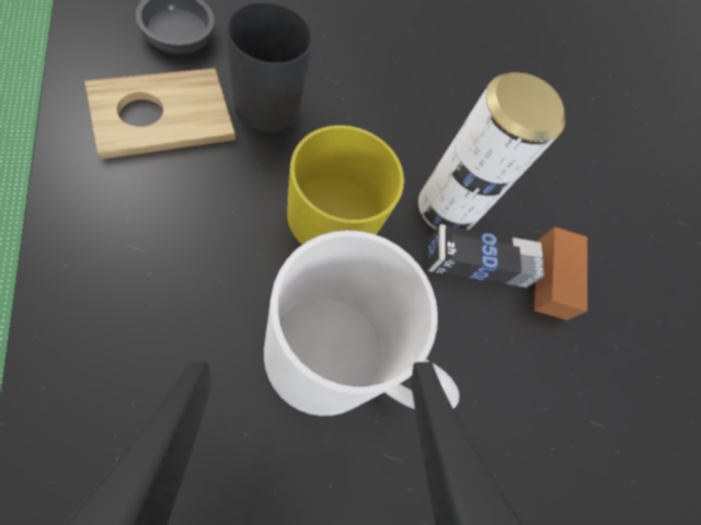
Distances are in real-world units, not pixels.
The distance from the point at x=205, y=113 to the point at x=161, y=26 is 0.106 m.
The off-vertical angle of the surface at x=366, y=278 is 0 deg.
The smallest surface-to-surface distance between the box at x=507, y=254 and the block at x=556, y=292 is 0.008 m.
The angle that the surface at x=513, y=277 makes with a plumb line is 1 deg.
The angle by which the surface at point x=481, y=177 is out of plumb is 0 deg.
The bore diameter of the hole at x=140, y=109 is 0.035 m.
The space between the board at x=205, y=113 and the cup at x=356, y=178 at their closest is 0.068 m.
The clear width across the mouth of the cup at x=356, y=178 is 0.075 m.
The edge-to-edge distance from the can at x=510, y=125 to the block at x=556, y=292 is 0.061 m.
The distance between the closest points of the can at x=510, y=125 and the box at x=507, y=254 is 0.005 m.
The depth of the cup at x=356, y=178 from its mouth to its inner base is 0.060 m.
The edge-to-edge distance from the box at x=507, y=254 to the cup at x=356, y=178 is 0.043 m.
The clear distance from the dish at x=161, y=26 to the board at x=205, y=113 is 0.022 m.
